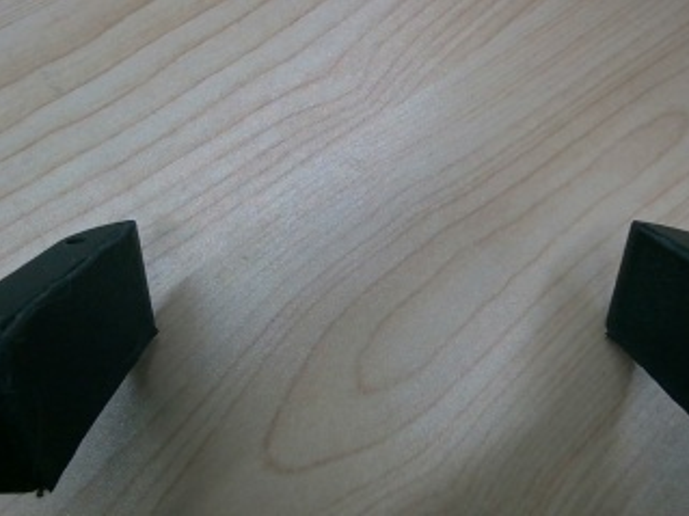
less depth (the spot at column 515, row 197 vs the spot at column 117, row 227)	the spot at column 117, row 227
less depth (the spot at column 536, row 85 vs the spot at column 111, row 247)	the spot at column 111, row 247
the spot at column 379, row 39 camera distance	12.7cm
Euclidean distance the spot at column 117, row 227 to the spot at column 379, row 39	8.6cm
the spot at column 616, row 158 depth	11.5cm
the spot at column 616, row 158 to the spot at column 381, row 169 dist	5.9cm
